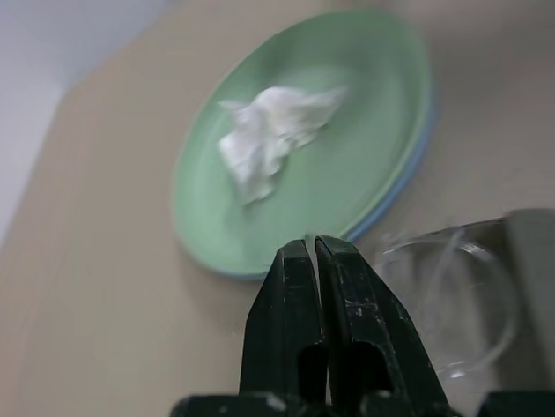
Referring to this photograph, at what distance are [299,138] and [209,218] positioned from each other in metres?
0.085

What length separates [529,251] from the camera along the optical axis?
0.410 feet

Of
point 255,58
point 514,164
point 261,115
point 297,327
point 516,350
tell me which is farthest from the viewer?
point 255,58

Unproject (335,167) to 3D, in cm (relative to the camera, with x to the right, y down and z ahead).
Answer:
(3.5, -2.5, 21.1)

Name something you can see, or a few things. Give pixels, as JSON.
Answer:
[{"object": "glasses", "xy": [309, 238]}, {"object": "light blue plate", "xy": [416, 162]}]

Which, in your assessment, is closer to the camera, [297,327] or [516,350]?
[297,327]

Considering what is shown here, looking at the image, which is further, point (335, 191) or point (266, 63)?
point (266, 63)

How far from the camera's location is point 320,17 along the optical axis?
0.843ft

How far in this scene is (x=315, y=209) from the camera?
20.4cm

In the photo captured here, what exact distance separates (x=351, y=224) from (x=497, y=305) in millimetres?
71

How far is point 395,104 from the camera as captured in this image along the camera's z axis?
0.654 ft

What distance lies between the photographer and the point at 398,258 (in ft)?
0.550

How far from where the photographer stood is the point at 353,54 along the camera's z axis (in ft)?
0.791

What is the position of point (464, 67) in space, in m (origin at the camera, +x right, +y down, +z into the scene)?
(0.108, -0.082, 0.199)

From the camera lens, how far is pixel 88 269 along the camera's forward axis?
342 mm

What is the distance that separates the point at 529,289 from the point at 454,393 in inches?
2.09

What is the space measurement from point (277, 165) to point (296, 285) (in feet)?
0.573

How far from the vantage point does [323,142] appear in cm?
22.9
